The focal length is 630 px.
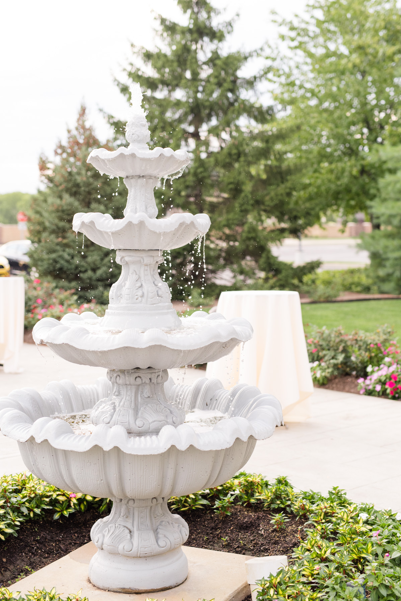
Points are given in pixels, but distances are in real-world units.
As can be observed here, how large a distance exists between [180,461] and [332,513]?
1214 millimetres

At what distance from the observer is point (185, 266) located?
52.3 ft

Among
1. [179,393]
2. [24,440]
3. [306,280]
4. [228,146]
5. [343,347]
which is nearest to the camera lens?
[24,440]

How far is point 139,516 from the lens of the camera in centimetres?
321

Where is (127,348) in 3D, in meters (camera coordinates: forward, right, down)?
(2.79, -0.32, 0.21)

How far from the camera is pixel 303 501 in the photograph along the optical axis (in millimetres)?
3773

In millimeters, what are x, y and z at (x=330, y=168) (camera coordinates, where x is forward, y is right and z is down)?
(20815, 4286, -4337)

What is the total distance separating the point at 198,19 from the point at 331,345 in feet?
34.5

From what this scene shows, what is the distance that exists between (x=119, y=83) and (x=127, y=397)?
14.4m

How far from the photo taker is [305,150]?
21779mm

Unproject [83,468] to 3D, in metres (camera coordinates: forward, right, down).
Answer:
(2.84, -0.52, 0.75)

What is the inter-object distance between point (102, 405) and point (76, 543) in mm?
975

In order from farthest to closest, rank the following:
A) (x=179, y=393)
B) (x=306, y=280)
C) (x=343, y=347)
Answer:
(x=306, y=280), (x=343, y=347), (x=179, y=393)

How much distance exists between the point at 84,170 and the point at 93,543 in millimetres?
12195

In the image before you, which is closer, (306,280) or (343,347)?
(343,347)

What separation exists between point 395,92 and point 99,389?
770 inches

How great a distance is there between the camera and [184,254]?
15.9 metres

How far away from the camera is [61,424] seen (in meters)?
2.86

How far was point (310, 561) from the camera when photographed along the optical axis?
9.71 ft

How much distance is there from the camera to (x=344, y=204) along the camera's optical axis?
21841 mm

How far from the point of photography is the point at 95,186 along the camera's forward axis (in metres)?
14.9

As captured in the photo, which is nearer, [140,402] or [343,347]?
[140,402]

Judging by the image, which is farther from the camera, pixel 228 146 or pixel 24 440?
pixel 228 146
